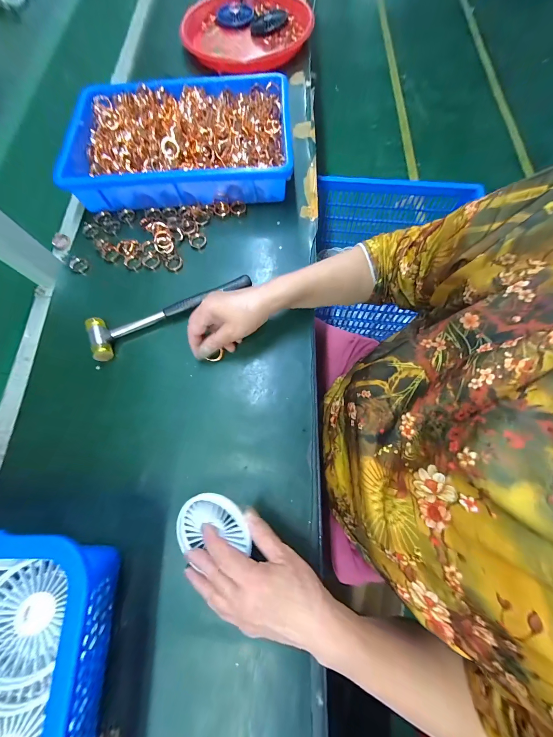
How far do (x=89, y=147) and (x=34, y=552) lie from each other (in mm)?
585

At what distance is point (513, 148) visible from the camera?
1472 millimetres

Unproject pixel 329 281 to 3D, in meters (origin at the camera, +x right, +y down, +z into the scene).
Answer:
(0.068, -0.111, 0.332)

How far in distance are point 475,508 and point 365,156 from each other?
71.36 inches

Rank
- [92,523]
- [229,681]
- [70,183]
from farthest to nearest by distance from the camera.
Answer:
[70,183] → [92,523] → [229,681]

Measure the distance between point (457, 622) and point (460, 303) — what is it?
0.239m

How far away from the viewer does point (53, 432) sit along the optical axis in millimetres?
340

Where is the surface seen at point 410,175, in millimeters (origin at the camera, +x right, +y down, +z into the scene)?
(771, -1114, 1487)

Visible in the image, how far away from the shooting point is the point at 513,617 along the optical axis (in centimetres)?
14.8

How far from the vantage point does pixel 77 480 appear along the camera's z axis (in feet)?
1.076

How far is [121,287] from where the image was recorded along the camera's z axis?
0.446m

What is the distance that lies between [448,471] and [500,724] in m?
0.205

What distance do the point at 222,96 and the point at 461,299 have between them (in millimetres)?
539

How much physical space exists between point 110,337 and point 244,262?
226 mm

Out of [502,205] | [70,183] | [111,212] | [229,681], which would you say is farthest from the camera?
[111,212]

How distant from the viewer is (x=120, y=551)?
300mm

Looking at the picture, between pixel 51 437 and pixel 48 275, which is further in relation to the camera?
pixel 48 275

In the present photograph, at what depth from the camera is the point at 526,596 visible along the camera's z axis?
146mm

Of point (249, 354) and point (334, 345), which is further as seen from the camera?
point (334, 345)

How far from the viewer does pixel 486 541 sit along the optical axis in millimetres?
161

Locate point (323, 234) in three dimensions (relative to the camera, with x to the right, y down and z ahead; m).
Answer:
(0.202, -0.572, 1.100)

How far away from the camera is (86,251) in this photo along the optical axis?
41.3cm

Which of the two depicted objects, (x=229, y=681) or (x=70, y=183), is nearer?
(x=229, y=681)
